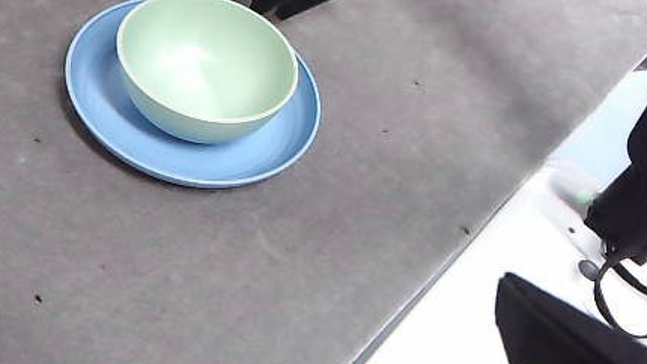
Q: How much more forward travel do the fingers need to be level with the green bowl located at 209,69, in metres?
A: Roughly 0.436 metres ahead of the tips.
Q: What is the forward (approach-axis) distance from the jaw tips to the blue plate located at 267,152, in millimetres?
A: 376 millimetres along the approach axis.
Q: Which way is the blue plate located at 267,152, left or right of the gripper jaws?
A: Pretty sure it's right.
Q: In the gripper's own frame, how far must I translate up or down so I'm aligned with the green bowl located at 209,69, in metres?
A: The TCP, moving up or down in the end effector's frame to center on the green bowl located at 209,69, needs to go 0.077 metres down.
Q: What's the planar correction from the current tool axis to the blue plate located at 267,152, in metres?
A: Move the gripper 0.015 metres to the right and 0.126 metres down.
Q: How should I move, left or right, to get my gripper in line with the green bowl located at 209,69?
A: From what I can see, left.
